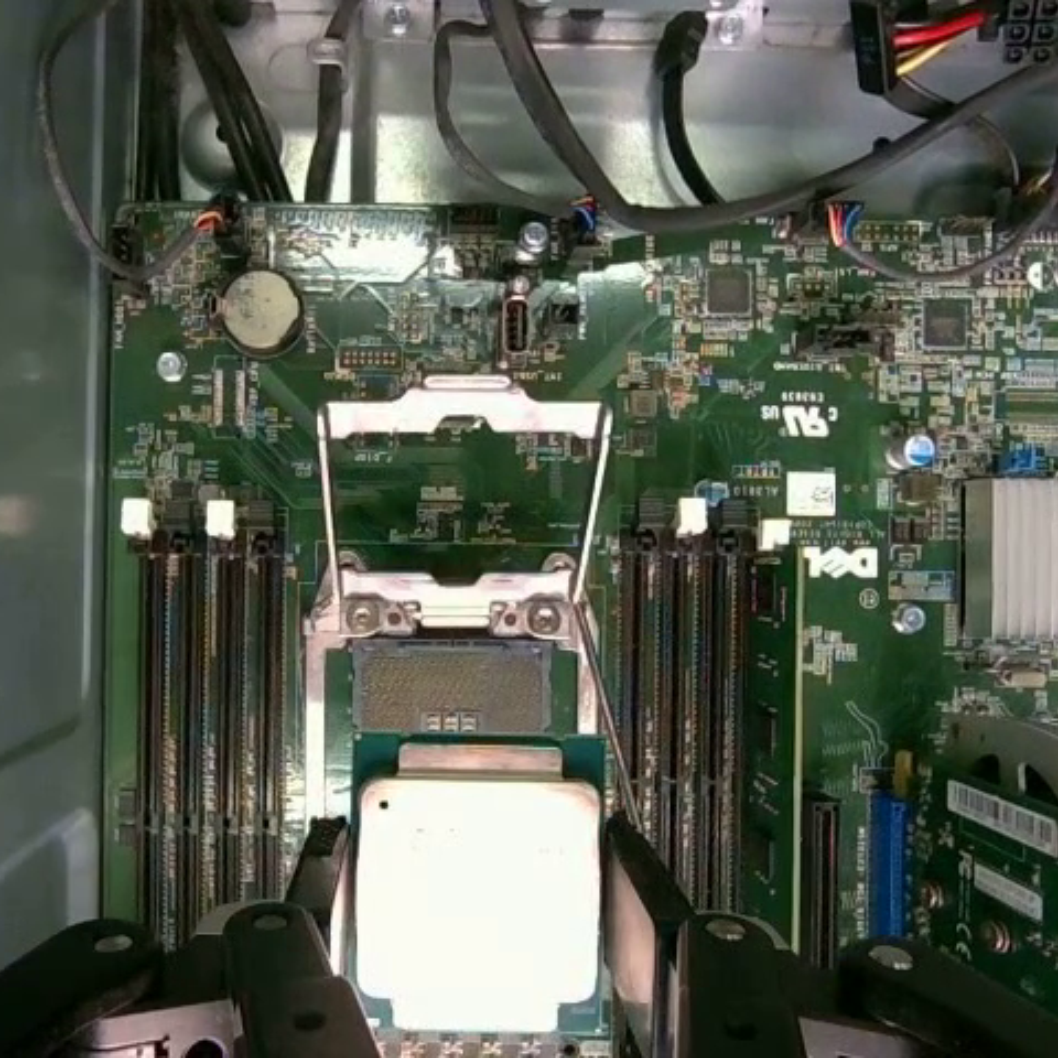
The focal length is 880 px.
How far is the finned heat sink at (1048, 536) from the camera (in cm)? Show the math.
True size: about 4.1 cm
Edge pixels: (1048, 479), (1048, 640)
Size in the image = 640 - 479 = 161 px
Depth = focal length * true size / size in the image = 880 * 4.1 / 161 = 22.4 cm
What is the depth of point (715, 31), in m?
0.24
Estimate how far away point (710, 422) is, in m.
0.23
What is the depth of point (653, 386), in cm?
23.0
